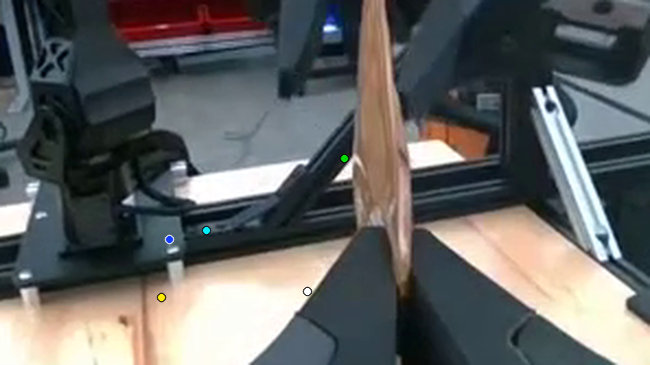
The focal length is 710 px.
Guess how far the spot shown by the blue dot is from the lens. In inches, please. 21.9 in
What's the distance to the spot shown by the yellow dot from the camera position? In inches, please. 20.7 in
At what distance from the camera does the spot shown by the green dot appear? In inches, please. 22.4 in
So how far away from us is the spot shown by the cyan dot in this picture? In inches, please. 22.3 in
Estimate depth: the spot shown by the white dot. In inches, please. 20.6 in
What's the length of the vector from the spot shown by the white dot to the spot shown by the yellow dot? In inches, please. 4.2 in
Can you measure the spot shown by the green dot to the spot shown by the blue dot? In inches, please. 6.0 in
